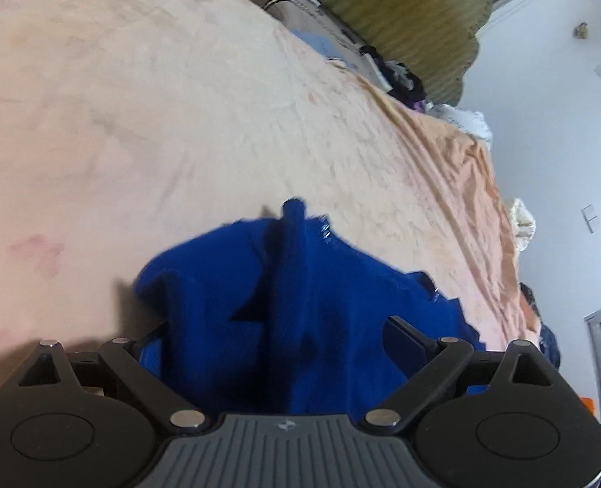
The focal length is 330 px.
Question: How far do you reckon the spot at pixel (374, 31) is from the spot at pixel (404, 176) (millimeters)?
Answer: About 1246 millimeters

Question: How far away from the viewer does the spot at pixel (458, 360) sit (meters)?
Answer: About 0.08 meters

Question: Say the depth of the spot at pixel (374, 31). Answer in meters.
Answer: About 1.36 meters

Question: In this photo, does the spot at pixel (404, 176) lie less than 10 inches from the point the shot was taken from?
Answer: No

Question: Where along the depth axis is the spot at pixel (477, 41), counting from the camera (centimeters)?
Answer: About 151 centimeters

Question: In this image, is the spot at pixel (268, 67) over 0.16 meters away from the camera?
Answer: Yes

